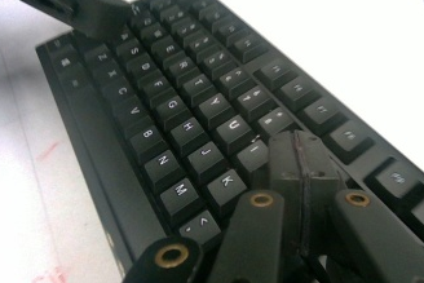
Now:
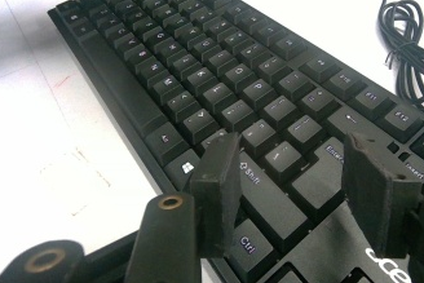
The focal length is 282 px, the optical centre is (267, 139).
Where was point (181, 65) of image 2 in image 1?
[199, 160]
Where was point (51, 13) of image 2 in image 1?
[39, 51]
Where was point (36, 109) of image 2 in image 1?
[12, 194]
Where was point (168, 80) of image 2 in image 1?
[181, 187]
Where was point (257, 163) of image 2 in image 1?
out of view
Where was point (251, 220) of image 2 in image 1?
out of view
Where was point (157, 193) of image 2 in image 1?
out of view
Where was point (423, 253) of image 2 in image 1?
on the gripper
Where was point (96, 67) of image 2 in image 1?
[87, 148]
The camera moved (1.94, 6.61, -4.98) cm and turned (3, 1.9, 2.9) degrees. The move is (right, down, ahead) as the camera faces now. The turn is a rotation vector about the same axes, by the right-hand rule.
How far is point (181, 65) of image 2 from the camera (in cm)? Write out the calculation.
Same point in image 1: (199, 160)
Lens distortion: small
Without the rotation = (199, 160) rotated by (-3, -1.9, -2.9) degrees = (190, 179)
Disparity in y = 179 - 65 = 114 px
Pixels from centre = 179 - 139 = 40 px
Depth = (focal length * move down - pixels from centre * move ahead) / disparity = (282 * 6.61 - 40 * (-4.98)) / 114 = (1864.02 - (-199.2)) / 114 = 2063.22 / 114 = 18.1 cm
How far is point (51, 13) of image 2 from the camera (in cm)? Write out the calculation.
Same point in image 1: (39, 51)
Lens distortion: small
Without the rotation = (39, 51) rotated by (-3, -1.9, -2.9) degrees = (23, 77)
Disparity in y = 77 - 13 = 64 px
Pixels from centre = 77 - 139 = -62 px
Depth = (focal length * move down - pixels from centre * move ahead) / disparity = (282 * 6.61 - (-62) * (-4.98)) / 64 = (1864.02 - 308.76) / 64 = 1555.26 / 64 = 24.3 cm
